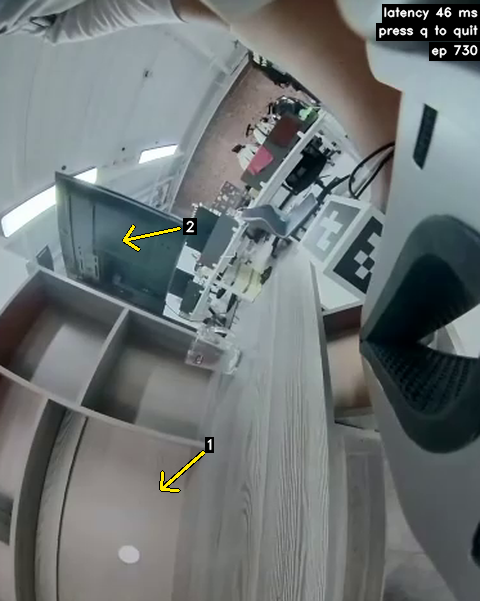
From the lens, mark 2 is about 867 mm away.
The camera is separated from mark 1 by 314 mm.
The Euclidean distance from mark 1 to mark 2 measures 980 mm.
